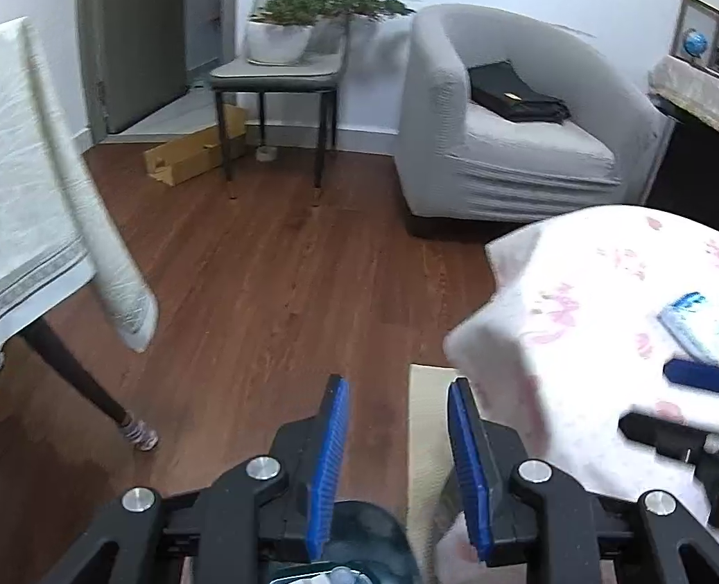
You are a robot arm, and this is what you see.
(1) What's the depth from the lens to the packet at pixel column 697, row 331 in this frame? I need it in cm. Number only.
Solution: 24.2
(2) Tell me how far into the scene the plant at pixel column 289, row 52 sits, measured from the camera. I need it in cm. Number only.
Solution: 118.4
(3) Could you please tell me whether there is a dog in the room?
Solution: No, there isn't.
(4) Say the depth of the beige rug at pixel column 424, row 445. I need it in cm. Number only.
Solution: 75.4
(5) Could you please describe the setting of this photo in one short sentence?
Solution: It is an indoor living space with a reddish-brown wood-look floor.
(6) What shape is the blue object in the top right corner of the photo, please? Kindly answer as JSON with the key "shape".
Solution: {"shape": "sphere"}
